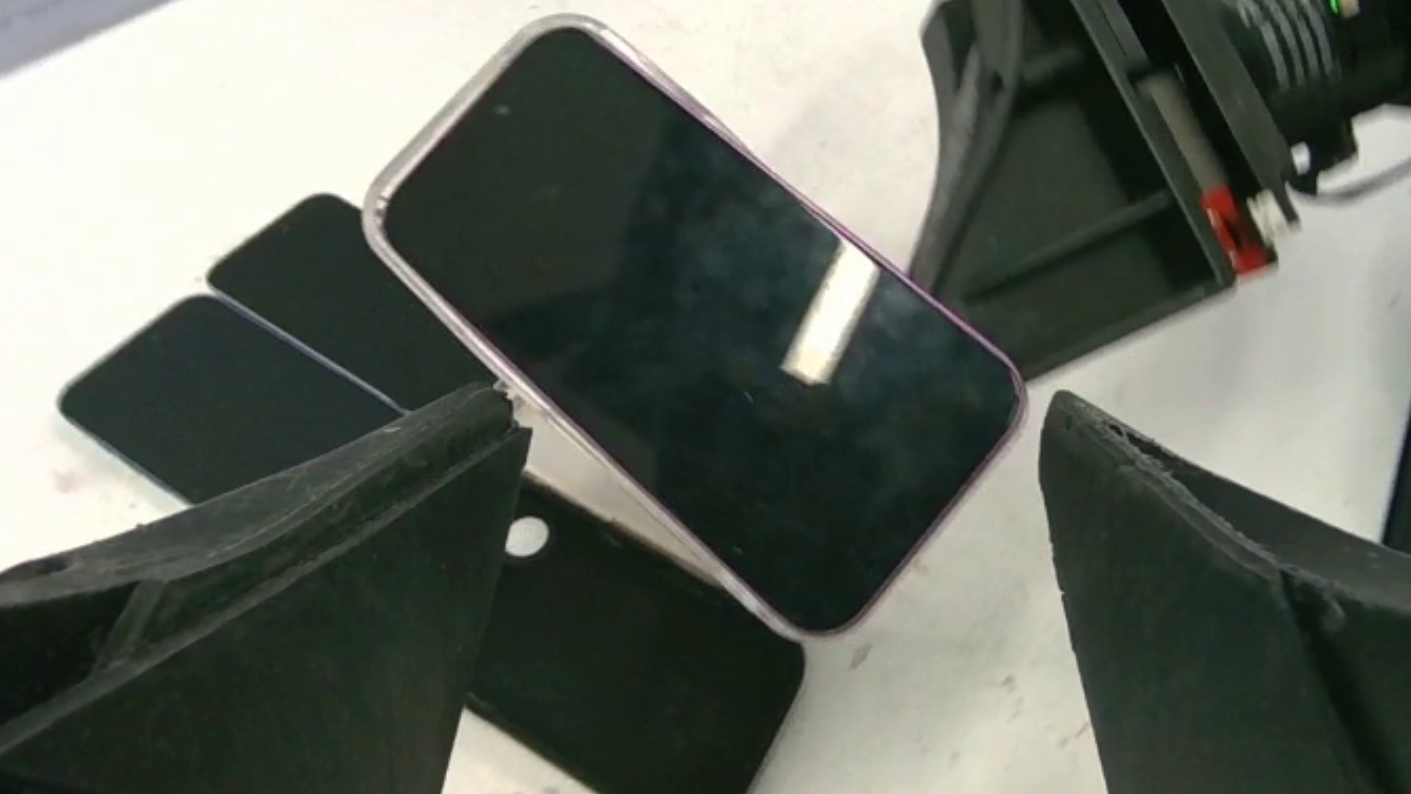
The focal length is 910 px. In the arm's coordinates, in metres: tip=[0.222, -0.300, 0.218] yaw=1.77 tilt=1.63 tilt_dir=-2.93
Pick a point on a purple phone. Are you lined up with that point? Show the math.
Purple phone: at (786, 397)
Where the gripper would land, going straight down: (757, 540)
Offset right in the picture ≈ 0.004 m
Offset up in the picture ≈ 0.025 m
Picture right, in the arm's axes = (cos(yaw), sin(yaw)) = (cos(1.77), sin(1.77)) = (-0.198, 0.980)
Picture up, in the arm's axes = (-sin(yaw), cos(yaw)) = (-0.980, -0.198)
Move = offset right · picture right + offset up · picture up = 0.004 · (-0.198, 0.980) + 0.025 · (-0.980, -0.198) = (-0.025, -0.001) m
New position = tip + move = (0.222, -0.300) + (-0.025, -0.001) = (0.197, -0.301) m
Distance to move = √((-0.025)² + (-0.001)²) = 0.025 m
Lined up (within 0.02 m)? 0.025 ≥ 0.02, so no
